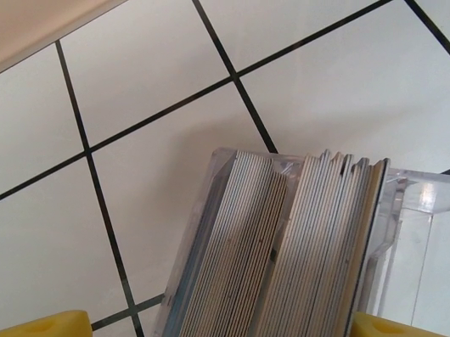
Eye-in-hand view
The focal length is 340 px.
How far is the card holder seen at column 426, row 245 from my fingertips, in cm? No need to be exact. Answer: 11 cm
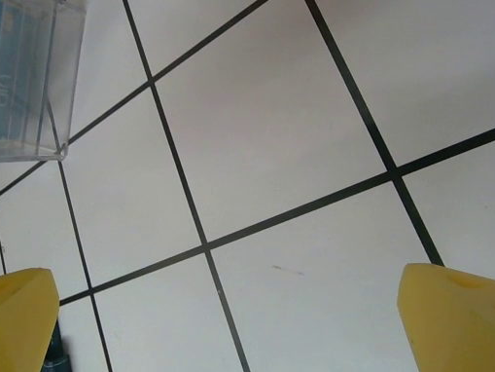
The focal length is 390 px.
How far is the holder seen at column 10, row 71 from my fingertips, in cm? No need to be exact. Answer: 20 cm
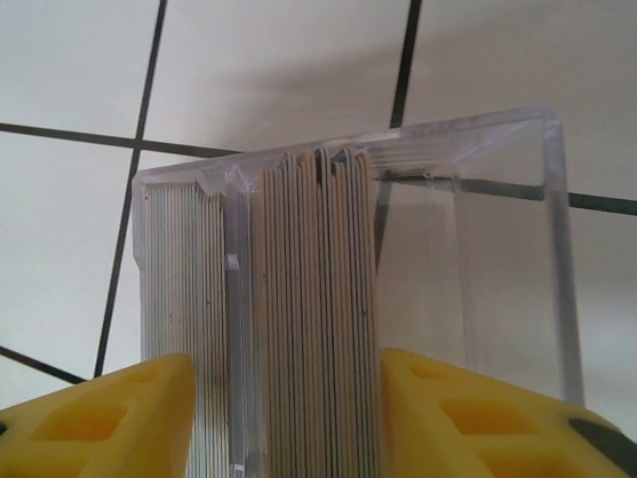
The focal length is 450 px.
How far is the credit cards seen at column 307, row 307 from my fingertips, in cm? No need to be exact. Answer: 2 cm
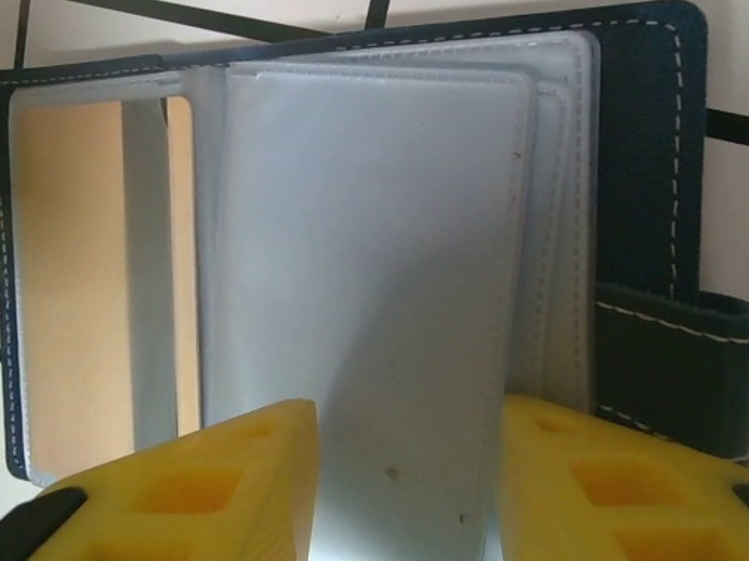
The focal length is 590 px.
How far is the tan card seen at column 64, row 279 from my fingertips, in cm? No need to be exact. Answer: 9 cm
